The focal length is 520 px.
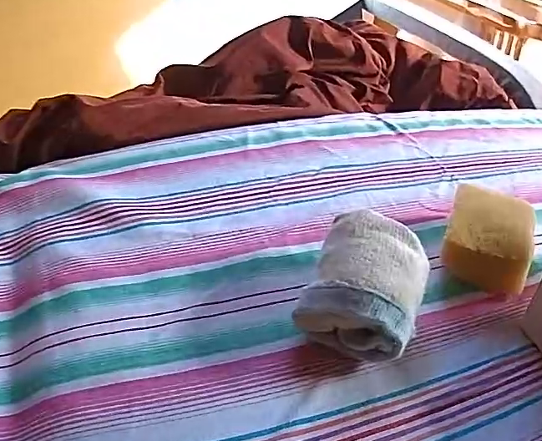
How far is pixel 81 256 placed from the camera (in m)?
0.281

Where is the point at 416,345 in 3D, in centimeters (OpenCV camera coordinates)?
(7.6, 6.1, 25.1)

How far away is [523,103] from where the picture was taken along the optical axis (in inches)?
25.85

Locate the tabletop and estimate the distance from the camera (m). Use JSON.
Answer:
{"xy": [189, 408], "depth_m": 0.209}

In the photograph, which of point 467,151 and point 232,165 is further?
point 467,151

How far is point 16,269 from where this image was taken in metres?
0.280

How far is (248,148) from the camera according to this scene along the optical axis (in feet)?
1.288

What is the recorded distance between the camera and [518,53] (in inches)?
35.80

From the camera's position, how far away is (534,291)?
29.6 centimetres

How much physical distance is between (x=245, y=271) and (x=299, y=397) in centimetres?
8.5

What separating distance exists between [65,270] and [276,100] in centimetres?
31.3

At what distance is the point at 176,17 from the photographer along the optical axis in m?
0.846

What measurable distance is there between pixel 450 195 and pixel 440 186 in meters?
0.011

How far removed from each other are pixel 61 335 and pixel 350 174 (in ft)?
0.759

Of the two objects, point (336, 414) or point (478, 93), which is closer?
point (336, 414)

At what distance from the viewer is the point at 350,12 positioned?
96.9 centimetres

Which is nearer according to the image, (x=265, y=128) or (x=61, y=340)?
(x=61, y=340)

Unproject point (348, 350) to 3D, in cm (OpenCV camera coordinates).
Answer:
(3.8, 6.1, 23.9)
